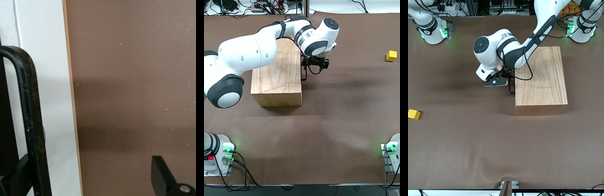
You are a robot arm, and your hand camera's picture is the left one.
To center the drawer located at <44, 70> on the gripper's axis, what sideways and vertical motion is required? Left by 0.056 m, then up by 0.082 m
From the wrist camera, does the black handle located at <29, 121> show up left or right of the gripper? Left
Report the distance the drawer located at <44, 70> lies ahead of the fingertips along the gripper's heading. About 0.054 m
